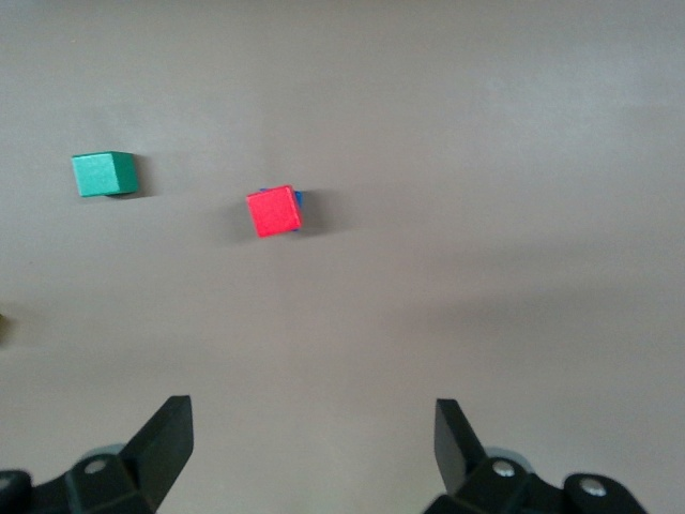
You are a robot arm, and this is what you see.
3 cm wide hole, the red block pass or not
No
